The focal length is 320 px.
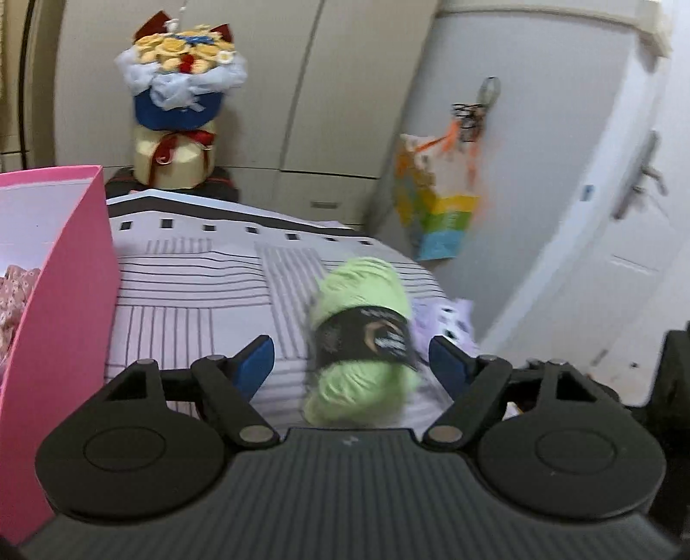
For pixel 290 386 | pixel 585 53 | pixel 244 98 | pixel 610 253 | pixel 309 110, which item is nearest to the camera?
pixel 290 386

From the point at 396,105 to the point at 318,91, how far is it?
0.882ft

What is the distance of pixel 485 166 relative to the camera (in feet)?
2.18

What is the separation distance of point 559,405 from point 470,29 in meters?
0.98

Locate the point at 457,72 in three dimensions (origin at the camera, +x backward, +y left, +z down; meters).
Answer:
(-0.743, -0.304, -0.541)

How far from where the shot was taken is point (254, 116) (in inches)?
31.47

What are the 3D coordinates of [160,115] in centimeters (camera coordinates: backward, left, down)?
(-48.5, 35.5, -28.5)

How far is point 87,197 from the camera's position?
153 mm

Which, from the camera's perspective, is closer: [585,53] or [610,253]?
[585,53]

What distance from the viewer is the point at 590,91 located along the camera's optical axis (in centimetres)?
39.4

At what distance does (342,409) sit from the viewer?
182mm

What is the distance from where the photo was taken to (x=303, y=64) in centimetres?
74.9

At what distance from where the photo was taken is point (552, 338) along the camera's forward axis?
750 mm

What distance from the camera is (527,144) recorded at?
0.55 metres

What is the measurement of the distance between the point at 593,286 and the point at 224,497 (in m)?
0.89

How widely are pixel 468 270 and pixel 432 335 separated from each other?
0.48 metres

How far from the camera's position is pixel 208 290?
27.7 centimetres

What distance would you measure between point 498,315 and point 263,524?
68.3cm

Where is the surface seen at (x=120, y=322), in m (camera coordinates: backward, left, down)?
(-0.215, 0.189, 0.047)

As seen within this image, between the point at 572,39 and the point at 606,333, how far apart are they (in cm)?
102.1

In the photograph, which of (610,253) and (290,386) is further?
(610,253)

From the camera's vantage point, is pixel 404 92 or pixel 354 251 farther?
pixel 404 92

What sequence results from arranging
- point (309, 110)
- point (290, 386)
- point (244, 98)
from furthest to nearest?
point (309, 110), point (244, 98), point (290, 386)
